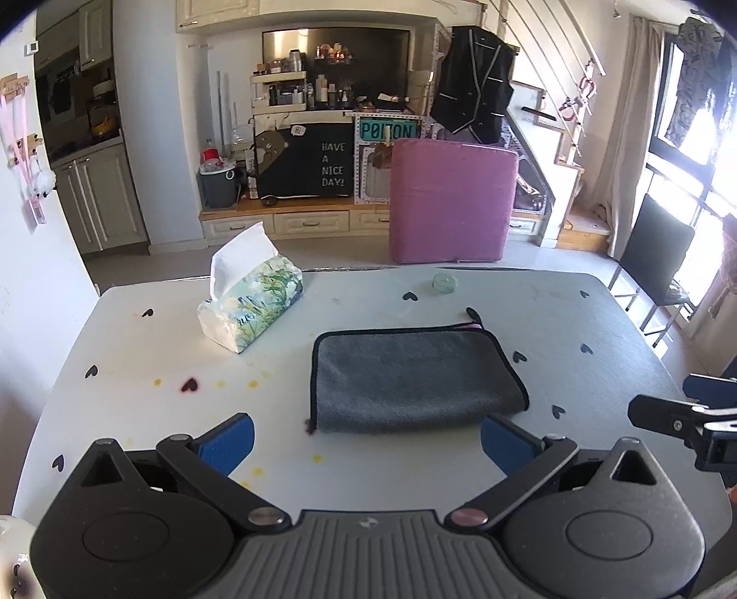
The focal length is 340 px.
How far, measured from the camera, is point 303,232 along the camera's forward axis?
212.0 centimetres

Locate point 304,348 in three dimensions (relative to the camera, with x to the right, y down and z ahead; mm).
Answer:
(-96, 20, 527)

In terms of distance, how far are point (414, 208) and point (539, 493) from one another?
1.889 meters

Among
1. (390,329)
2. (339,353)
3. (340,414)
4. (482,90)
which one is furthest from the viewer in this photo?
(482,90)

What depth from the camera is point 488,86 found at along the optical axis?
1.452m

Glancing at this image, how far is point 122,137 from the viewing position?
145.6 centimetres

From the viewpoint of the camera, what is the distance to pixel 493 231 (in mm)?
1954

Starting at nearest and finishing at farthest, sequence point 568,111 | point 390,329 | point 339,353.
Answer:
point 339,353, point 390,329, point 568,111

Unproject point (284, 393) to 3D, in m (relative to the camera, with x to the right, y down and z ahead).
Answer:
(-0.115, 0.081, 0.465)

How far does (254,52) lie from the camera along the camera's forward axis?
5.198 ft

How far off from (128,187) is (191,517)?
2478 millimetres

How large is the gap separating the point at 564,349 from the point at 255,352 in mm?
528

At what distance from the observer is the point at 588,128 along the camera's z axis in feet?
6.610

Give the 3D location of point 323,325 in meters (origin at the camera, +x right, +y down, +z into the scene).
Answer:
(-0.072, -0.016, 0.563)

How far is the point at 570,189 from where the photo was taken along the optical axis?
2.001 meters

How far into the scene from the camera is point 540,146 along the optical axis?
1782 mm

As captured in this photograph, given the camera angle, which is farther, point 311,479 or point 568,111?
point 568,111

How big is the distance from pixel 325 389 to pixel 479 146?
1763mm

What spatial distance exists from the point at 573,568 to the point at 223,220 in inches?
91.04

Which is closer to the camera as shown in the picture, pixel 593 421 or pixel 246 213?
pixel 593 421

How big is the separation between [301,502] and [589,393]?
46.8cm

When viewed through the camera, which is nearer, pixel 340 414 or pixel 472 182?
pixel 340 414

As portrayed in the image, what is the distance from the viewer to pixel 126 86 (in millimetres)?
1220
